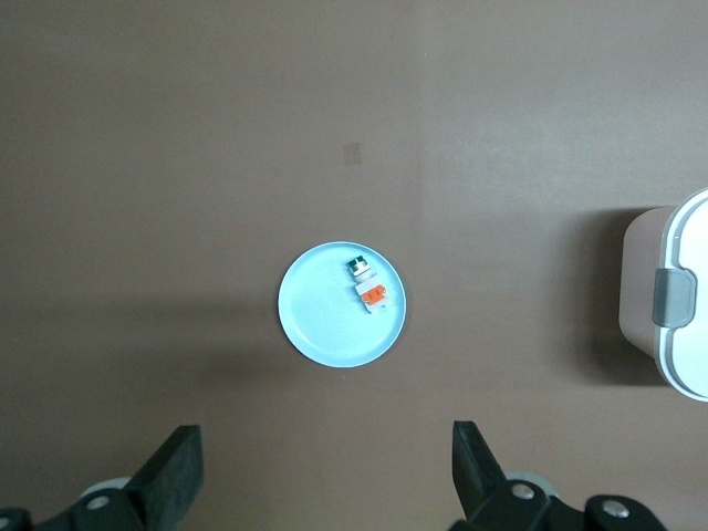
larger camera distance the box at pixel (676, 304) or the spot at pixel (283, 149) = The spot at pixel (283, 149).
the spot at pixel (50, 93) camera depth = 0.61 metres.
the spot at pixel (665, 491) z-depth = 0.64 metres.
